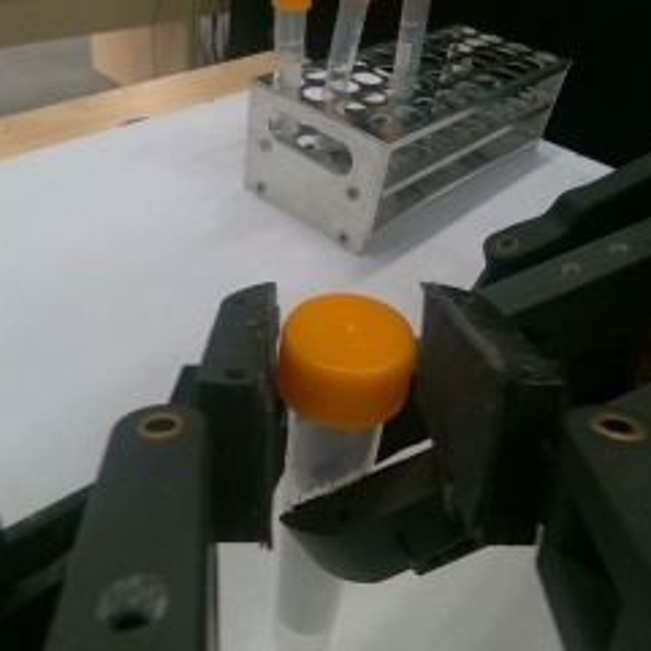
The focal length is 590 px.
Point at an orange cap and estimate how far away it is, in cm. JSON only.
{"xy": [348, 351], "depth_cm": 9.2}
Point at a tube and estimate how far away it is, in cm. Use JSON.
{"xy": [400, 77], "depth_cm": 37.3}
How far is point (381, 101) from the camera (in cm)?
34.2
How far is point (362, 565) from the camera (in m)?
0.104
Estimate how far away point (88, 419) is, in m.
0.247
